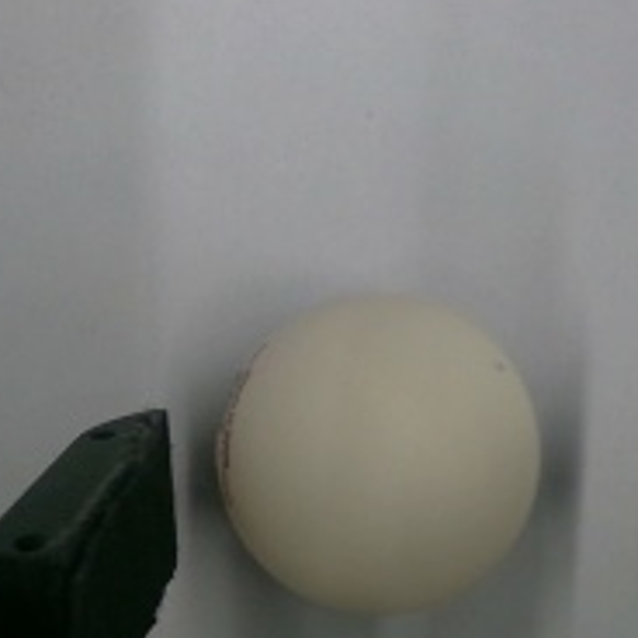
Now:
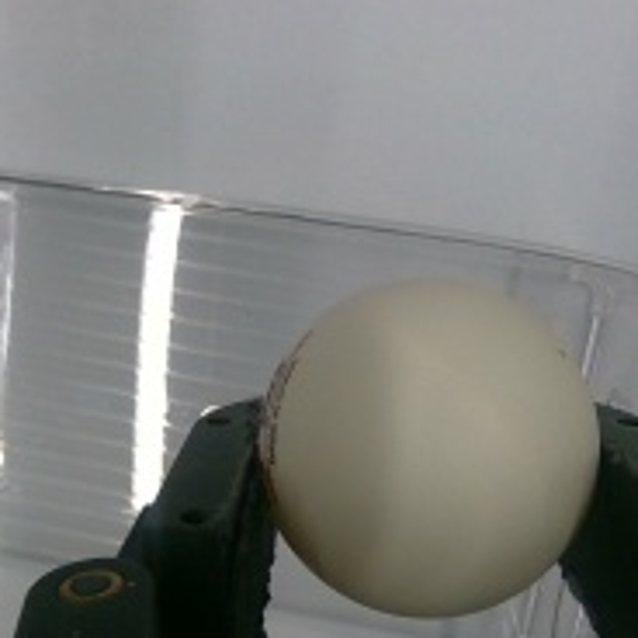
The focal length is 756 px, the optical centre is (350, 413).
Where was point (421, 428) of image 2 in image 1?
moved
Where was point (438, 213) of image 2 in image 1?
out of view
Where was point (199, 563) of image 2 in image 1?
on the gripper
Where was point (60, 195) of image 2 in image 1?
out of view
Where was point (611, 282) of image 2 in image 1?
out of view
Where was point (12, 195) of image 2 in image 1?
out of view
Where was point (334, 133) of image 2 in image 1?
out of view
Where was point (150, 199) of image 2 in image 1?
out of view
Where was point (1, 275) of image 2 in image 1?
out of view
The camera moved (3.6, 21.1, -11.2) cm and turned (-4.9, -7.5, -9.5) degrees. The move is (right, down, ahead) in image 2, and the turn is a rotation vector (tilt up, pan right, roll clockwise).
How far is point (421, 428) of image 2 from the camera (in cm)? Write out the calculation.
Same point in image 1: it moved, so can't triangulate
Estimated depth ≈ 6.8 cm
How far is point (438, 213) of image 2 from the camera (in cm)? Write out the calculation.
Same point in image 1: out of view, so can't triangulate
Estimated depth ≈ 26.2 cm
